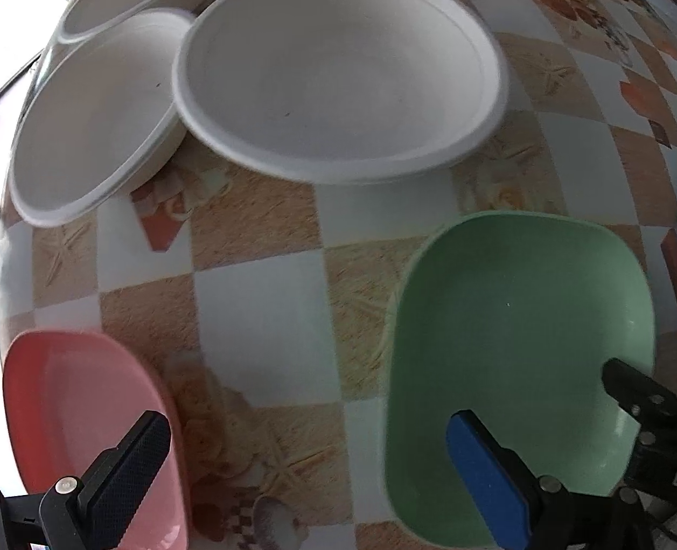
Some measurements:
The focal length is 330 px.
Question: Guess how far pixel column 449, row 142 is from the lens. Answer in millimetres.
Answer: 108mm

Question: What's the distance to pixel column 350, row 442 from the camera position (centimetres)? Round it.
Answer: 14cm

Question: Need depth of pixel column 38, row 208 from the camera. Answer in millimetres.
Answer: 117mm

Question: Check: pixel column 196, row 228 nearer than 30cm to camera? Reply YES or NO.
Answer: YES

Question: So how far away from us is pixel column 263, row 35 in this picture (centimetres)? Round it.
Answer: 14cm

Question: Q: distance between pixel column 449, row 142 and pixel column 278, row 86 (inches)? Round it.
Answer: 4in

